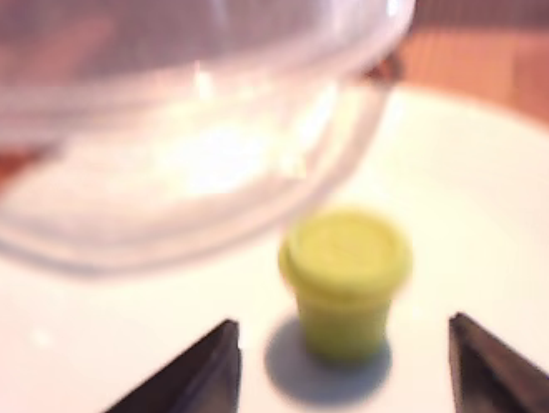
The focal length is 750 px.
### depth from camera for point [548, 390]
Approx. 100 mm

### Point [143, 360] is how far from the camera?
Approx. 189 mm

### please estimate depth for the capsule located at [345, 282]
Approx. 165 mm

### How far apart, point to point, are point [321, 50] and point [408, 45]?
Approx. 104 mm

### Work out how far point [313, 64] is from the camera's viewpoint.
Approx. 212 mm

### Work out how far point [120, 74] is from the camera's viewpoint.
Approx. 201 mm

